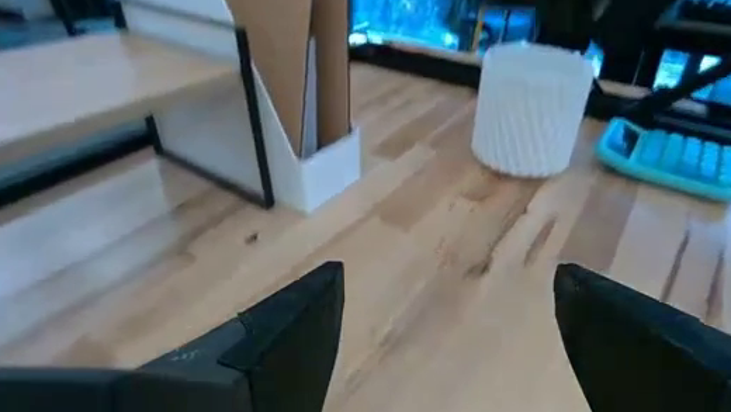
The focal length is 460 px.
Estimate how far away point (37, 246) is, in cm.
41.2
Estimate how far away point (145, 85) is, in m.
0.34
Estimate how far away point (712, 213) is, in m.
0.48
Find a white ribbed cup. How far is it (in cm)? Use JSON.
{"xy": [536, 108], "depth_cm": 48.6}
